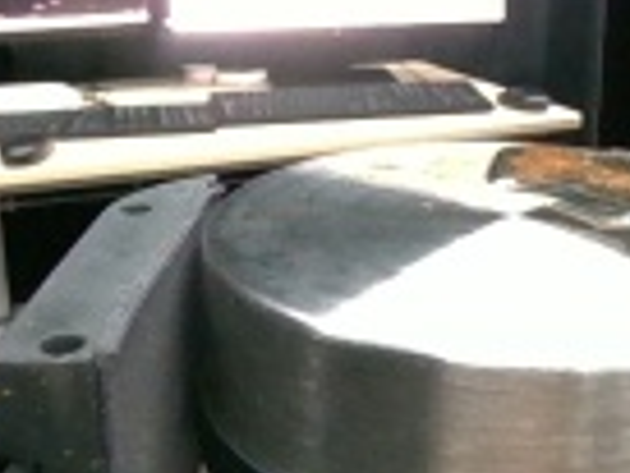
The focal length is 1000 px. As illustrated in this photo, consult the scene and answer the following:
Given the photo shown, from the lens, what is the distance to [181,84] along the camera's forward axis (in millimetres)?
1814

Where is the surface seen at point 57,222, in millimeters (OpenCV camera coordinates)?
(-453, -27, 1814)

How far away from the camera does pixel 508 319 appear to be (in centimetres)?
7.1

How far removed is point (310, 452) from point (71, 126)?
59.61 inches

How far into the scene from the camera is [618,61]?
4.385 feet

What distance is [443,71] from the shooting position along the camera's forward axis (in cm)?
200.1

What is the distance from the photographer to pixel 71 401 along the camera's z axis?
7.1cm

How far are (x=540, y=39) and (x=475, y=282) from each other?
223.5 cm

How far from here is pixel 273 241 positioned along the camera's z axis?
0.09m

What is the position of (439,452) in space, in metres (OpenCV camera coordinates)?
(0.009, 0.015, 0.069)

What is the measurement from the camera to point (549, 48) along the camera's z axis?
7.296ft

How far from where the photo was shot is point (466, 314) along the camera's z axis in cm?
7.3

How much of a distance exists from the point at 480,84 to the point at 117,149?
2.318 feet

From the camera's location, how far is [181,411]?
3.48 inches

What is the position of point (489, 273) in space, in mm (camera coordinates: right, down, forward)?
(14, 3, 78)
